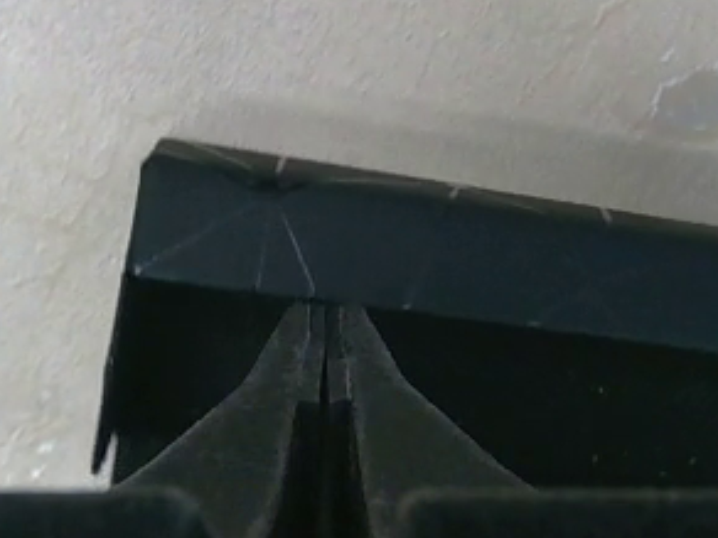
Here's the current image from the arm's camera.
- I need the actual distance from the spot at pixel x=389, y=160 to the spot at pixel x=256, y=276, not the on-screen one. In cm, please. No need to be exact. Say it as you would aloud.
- Four centimetres
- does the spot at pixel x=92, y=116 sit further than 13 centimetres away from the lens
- Yes
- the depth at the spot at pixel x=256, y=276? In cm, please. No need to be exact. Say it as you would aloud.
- Fifteen centimetres
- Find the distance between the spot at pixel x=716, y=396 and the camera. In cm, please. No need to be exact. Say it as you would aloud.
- Nineteen centimetres
